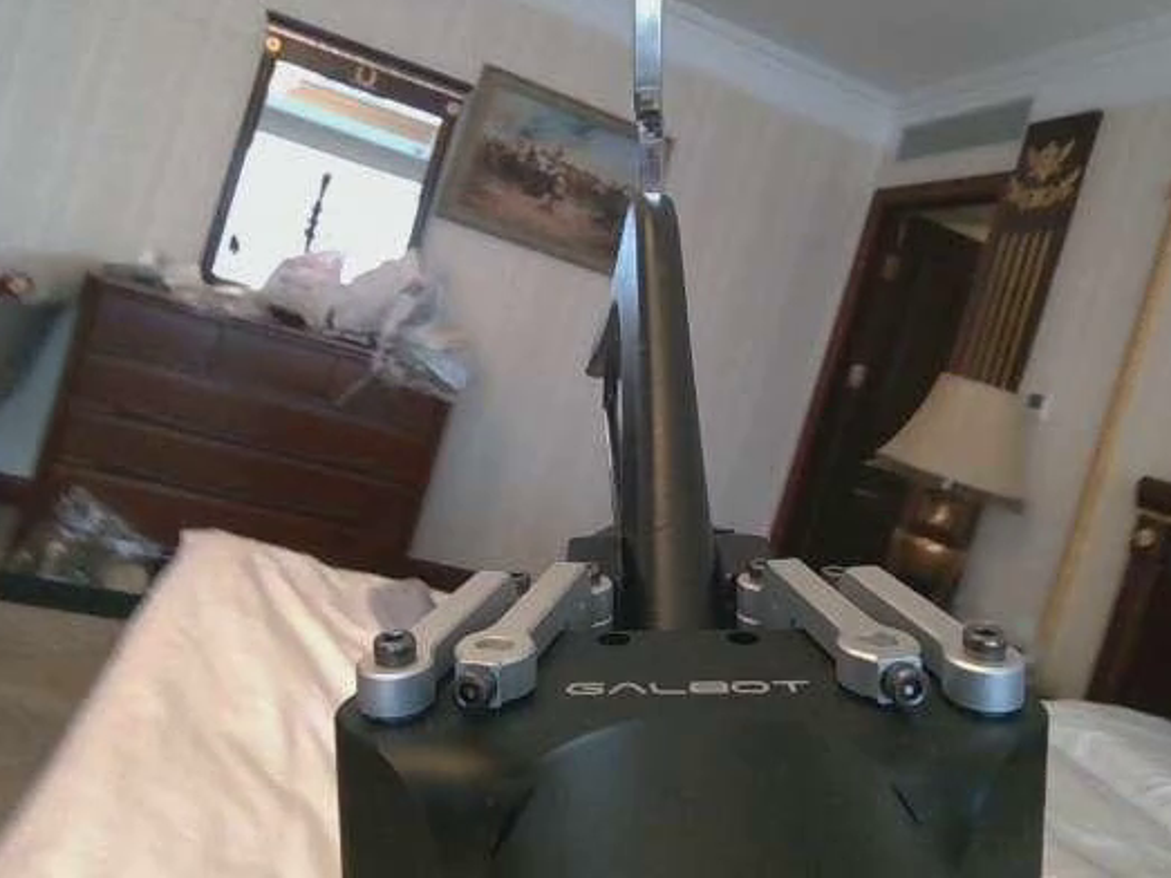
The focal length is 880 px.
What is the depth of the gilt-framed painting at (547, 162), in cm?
344.6
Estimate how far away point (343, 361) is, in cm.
284.7
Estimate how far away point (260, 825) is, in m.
0.792
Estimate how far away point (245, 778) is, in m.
0.858
